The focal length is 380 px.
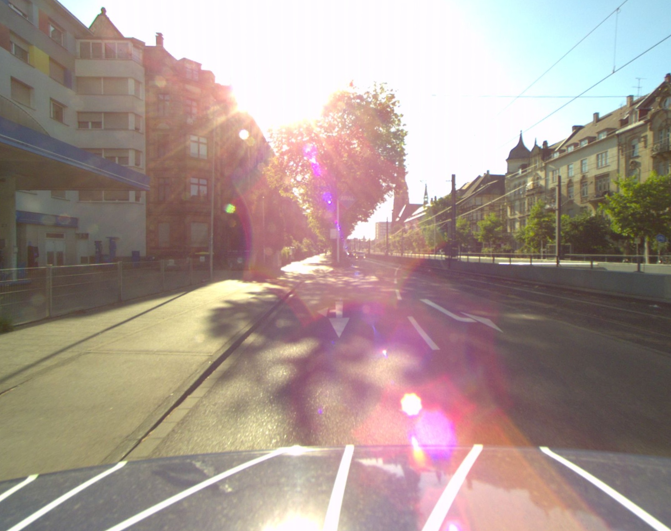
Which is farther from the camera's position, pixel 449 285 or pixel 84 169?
pixel 449 285

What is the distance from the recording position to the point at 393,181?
3840 centimetres

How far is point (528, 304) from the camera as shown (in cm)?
1075

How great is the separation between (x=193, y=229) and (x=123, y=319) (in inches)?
959

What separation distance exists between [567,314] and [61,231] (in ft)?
107

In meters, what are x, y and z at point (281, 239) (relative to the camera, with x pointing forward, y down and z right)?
(32.23, -2.23, -4.48)

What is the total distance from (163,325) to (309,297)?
657 cm

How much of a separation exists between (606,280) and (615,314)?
323 centimetres

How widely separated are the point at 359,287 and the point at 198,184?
20.5m

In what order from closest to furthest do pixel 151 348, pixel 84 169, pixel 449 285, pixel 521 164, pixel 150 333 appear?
pixel 151 348
pixel 150 333
pixel 84 169
pixel 449 285
pixel 521 164

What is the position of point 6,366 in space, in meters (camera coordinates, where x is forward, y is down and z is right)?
(5.33, 1.35, -4.42)

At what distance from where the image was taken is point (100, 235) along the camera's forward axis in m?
30.2

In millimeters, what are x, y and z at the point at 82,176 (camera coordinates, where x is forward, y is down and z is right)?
(14652, -3377, -9520)

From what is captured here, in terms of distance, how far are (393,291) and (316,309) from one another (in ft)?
15.9

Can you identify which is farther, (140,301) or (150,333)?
(140,301)

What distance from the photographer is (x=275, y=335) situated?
790 centimetres

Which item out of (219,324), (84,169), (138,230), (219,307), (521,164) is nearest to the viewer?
(219,324)

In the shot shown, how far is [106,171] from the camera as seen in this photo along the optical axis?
15.0 meters

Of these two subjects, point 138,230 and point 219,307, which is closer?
point 219,307

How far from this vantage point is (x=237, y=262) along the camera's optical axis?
2818 centimetres

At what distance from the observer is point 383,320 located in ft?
29.5

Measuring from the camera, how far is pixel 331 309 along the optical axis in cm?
1109

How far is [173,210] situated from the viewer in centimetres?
3149
